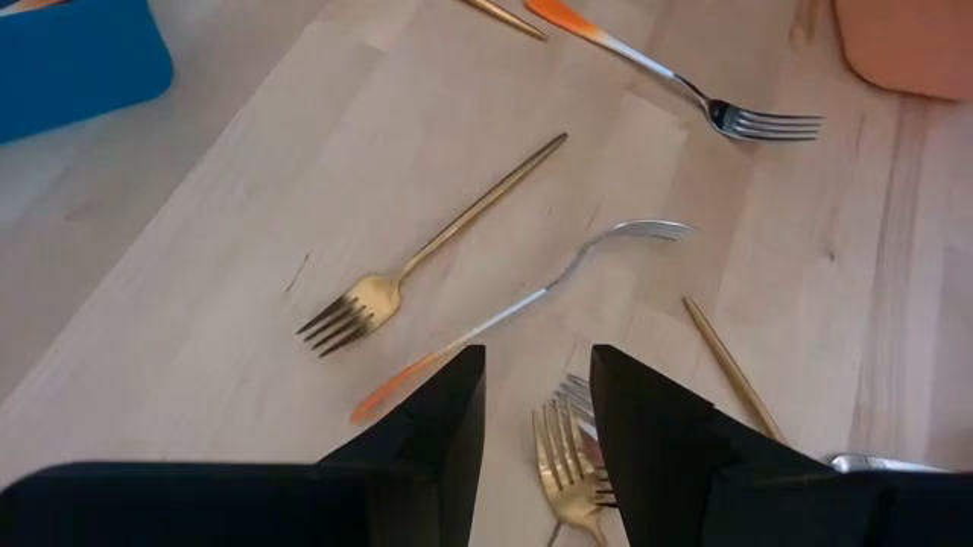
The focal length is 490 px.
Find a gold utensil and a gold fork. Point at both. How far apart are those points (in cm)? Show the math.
Gold utensil: pixel (362, 309), depth ≈ 23.8 cm
Gold fork: pixel (575, 485), depth ≈ 23.2 cm
Gap across the image ≈ 13.1 cm
Depth gap = 23.8 − 23.2 = 0.6 cm
Straight-line distance = √(gap across the image² + depth gap²) = √(13.1² + 0.6²) = 13.1 cm
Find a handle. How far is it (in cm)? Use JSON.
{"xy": [528, 166], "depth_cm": 28.0}
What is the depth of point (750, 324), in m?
0.277
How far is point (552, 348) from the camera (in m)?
0.252
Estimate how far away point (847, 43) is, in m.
0.353
